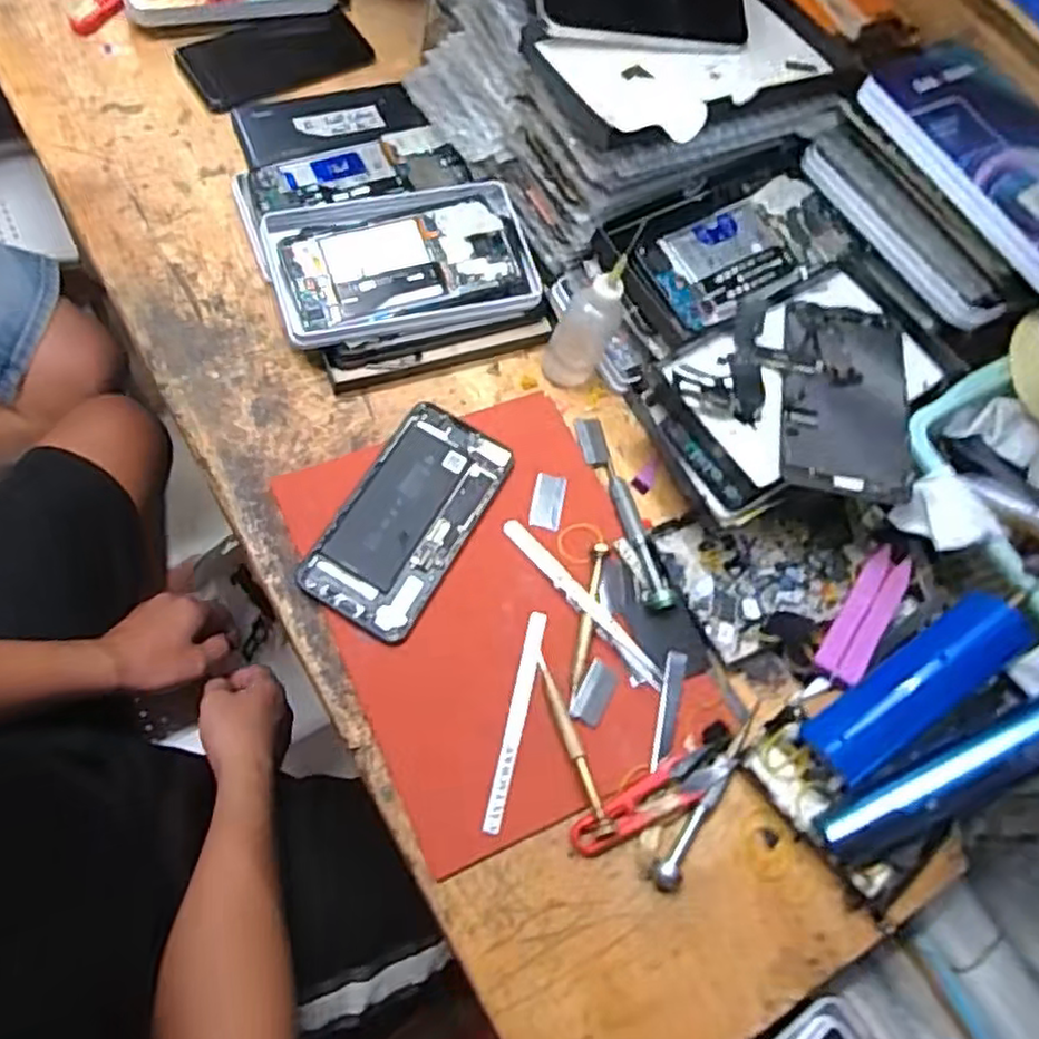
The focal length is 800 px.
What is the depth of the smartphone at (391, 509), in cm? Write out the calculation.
Edges: (465, 421), (341, 617)
Actual size across the view: about 14.8 cm
Size in the image = sqrt((465 - 341)^2 + (617 - 421)^2) = 232 px
Depth = focal length * actual size / size in the image = 800 * 14.8 / 232 = 51.0 cm
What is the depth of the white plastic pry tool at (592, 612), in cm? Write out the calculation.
Edges: (508, 520), (659, 687)
Actual size across the view: about 14.0 cm
Size in the image = sqrt((659 - 508)^2 + (687 - 520)^2) = 225 px
Depth = focal length * actual size / size in the image = 800 * 14.0 / 225 = 49.8 cm
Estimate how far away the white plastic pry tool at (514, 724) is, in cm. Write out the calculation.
Edges: (542, 612), (490, 836)
Actual size across the view: about 13.4 cm
Size in the image = sqrt((542 - 490)^2 + (836 - 612)^2) = 230 px
Depth = focal length * actual size / size in the image = 800 * 13.4 / 230 = 46.6 cm
